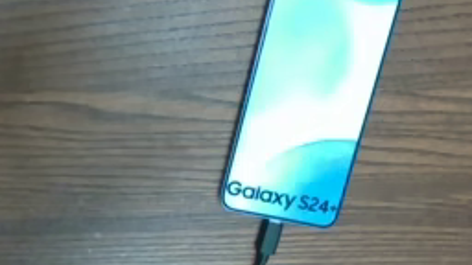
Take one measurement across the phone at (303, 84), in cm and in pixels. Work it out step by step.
Actual span ≈ 7.4 cm
Opposite edges: (252, 71), (370, 102)
Span in pixels = √((370 - 252)² + (102 - 71)²) = 122 px
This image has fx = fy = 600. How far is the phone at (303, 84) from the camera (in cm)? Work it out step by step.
Depth = focal length · actual span / span in pixels = 600 · 7.4 / 122 = 36.4 cm
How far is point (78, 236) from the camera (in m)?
0.35
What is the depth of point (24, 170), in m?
0.34
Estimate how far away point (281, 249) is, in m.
0.38
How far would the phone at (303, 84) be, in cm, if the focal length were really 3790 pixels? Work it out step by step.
Depth = focal length · actual span / span in pixels = 3790 · 7.4 / 122 = 229.9 cm
